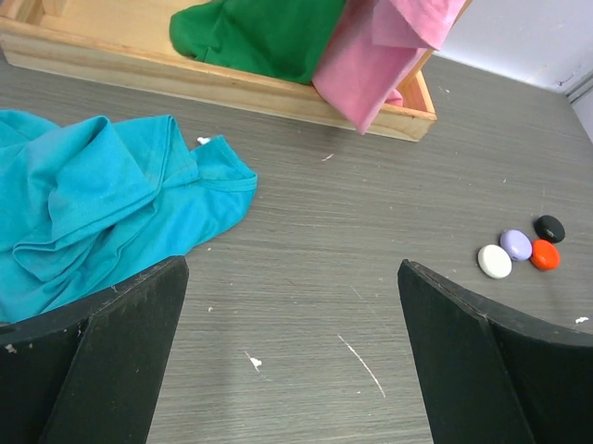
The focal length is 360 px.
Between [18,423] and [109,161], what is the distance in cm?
29.0

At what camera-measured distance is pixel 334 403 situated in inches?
14.24

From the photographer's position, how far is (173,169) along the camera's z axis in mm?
398

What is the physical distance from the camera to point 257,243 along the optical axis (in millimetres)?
415

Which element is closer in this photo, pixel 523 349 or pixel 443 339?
pixel 523 349

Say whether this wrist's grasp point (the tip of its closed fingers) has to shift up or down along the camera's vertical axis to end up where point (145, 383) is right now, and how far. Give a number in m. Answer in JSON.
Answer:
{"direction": "down", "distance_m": 0.032}

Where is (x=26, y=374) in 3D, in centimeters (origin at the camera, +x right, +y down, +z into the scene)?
(-4.6, 2.6, 6.1)

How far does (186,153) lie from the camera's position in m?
0.423

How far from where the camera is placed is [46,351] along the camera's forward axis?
0.215 ft

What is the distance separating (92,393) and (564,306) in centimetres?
64.4

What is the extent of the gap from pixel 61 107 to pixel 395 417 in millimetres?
501

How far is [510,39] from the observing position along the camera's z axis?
76.7 cm

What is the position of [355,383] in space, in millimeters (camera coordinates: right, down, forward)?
(61, 168, 379)

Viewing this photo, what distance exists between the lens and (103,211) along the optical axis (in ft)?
1.000

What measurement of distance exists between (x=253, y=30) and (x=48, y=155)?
12.22 inches

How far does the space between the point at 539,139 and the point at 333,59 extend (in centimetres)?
54.0

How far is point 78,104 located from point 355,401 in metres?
0.451

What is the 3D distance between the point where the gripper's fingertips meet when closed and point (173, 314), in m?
0.049

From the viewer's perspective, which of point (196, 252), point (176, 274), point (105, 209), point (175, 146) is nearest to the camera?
point (176, 274)

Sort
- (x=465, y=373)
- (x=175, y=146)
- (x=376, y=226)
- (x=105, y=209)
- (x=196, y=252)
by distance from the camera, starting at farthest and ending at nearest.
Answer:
(x=376, y=226) > (x=175, y=146) > (x=196, y=252) > (x=105, y=209) > (x=465, y=373)

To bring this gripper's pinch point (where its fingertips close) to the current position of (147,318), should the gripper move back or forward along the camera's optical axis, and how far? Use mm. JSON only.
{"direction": "back", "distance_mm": 40}

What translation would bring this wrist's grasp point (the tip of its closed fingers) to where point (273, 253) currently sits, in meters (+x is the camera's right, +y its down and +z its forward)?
(-0.024, 0.018, 0.266)

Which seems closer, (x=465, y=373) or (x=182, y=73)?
(x=465, y=373)

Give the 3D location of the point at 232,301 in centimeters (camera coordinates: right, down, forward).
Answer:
(-6.7, 8.0, 37.5)

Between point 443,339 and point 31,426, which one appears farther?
point 443,339

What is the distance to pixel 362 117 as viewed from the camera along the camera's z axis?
0.446 m

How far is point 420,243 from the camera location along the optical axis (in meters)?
0.498
